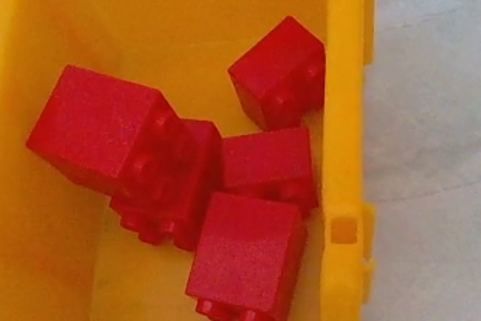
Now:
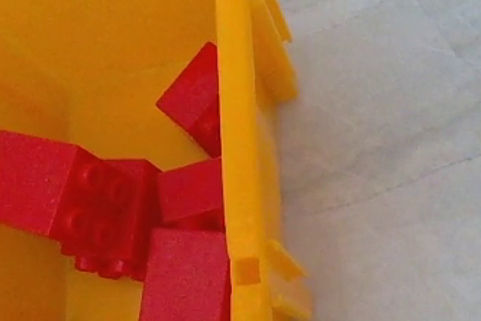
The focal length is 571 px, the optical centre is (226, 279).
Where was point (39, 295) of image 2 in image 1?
[76, 249]
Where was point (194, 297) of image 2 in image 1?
[252, 265]
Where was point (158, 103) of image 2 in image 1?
[230, 70]
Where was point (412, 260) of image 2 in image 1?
[463, 260]
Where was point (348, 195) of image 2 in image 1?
[404, 189]
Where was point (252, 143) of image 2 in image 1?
[358, 105]
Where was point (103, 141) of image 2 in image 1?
hidden
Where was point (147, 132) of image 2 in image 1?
[202, 103]
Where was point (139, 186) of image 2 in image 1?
[203, 149]
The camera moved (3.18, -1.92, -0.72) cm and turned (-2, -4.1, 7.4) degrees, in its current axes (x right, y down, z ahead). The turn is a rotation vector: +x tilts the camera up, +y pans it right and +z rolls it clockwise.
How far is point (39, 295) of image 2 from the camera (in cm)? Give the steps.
Same point in image 1: (76, 249)
Lens distortion: small
With the camera's turn undone = (76, 249) rotated by (2, 4.1, -7.4) degrees = (115, 246)
Parallax in x = 115 - 39 = 76 px
Pixels from centre = 115 - 226 = -111 px
Depth = (focal length * move right - pixels from centre * move ahead) / parallax = (571 * 3.18 - (-111) * (-0.72)) / 76 = (1815.78 - 79.92) / 76 = 1735.86 / 76 = 22.8 cm
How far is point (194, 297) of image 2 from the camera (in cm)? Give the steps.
Same point in image 1: (252, 265)
Lens distortion: small
With the camera's turn undone = (252, 265) rotated by (2, 4.1, -7.4) degrees = (290, 239)
Parallax in x = 290 - 194 = 96 px
Pixels from centre = 290 - 226 = 64 px
Depth = (focal length * move right - pixels from centre * move ahead) / parallax = (571 * 3.18 - 64 * (-0.72)) / 96 = (1815.78 - (-46.08)) / 96 = 1861.86 / 96 = 19.4 cm
